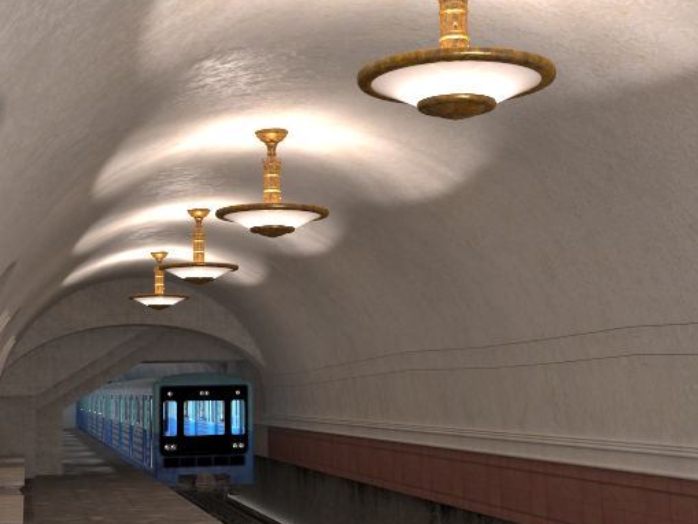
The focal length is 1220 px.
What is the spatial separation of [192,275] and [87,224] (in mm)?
2236

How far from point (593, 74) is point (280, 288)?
40.9 feet

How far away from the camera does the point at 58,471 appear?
26.3 m

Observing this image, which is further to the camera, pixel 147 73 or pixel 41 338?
pixel 41 338

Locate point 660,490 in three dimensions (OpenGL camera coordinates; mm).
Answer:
(2513, -1841, -9872)

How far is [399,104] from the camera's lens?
9.61 m

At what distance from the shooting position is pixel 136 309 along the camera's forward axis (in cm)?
2464

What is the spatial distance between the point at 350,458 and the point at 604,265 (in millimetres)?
10093

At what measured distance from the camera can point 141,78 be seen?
7198mm

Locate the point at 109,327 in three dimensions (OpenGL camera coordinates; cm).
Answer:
(-495, -134, -2514)

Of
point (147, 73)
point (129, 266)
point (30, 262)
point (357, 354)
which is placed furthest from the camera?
point (129, 266)

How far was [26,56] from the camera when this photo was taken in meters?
4.55

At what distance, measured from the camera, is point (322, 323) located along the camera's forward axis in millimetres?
19191

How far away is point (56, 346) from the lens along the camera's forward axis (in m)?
25.0

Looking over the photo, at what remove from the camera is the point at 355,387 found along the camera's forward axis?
18776mm

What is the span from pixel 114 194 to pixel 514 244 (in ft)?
13.0

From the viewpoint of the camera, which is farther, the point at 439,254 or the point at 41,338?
the point at 41,338

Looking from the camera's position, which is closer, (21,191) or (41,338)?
(21,191)

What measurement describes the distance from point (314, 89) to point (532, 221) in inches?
93.3

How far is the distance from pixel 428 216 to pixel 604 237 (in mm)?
2865

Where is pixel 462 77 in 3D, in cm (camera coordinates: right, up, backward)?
(55, 89, -584)

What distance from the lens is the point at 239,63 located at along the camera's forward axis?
814 cm

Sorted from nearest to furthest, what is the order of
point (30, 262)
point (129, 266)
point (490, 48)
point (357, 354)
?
point (490, 48) < point (30, 262) < point (357, 354) < point (129, 266)
